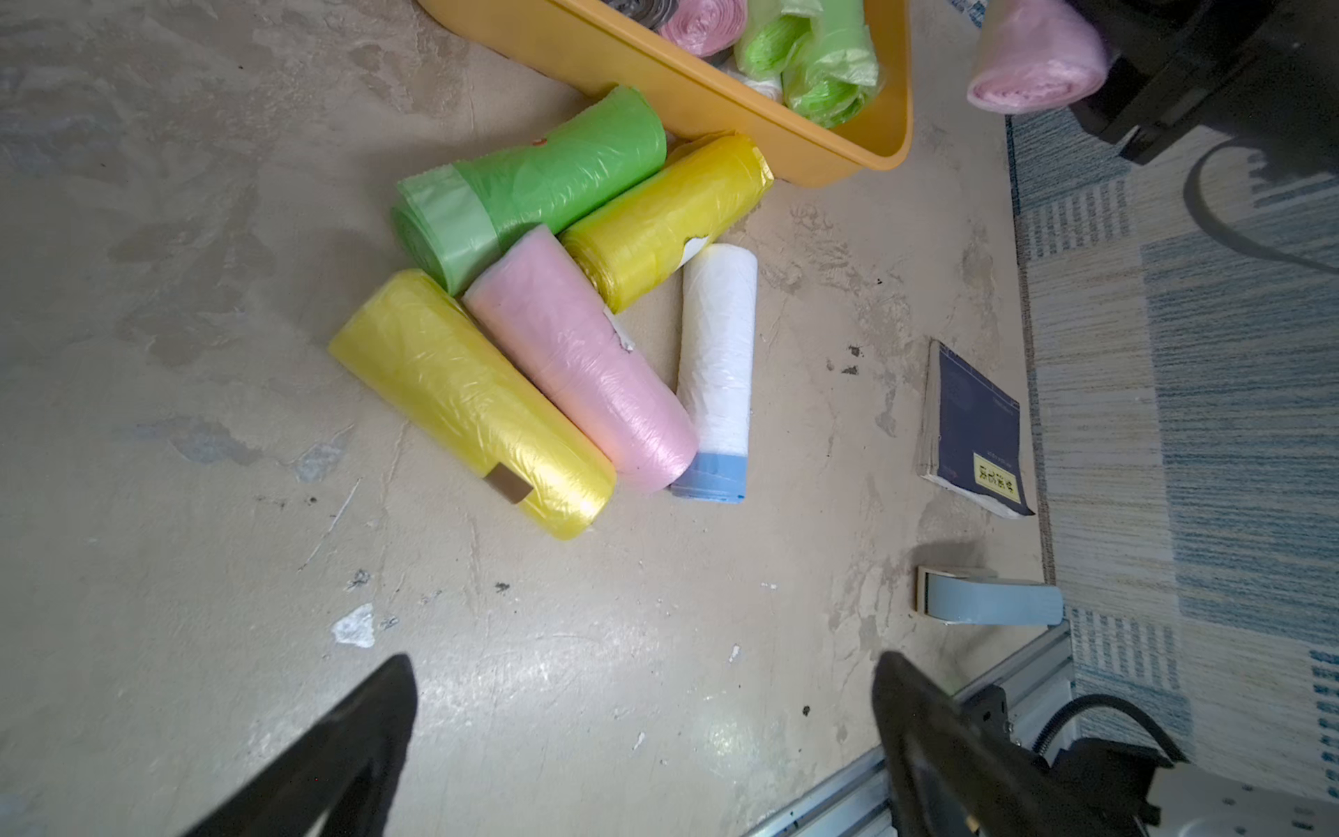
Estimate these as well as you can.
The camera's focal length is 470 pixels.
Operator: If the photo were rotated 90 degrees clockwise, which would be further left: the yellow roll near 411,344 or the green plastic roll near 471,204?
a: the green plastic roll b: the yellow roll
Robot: b
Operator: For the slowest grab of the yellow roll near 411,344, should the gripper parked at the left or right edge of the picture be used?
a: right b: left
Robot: a
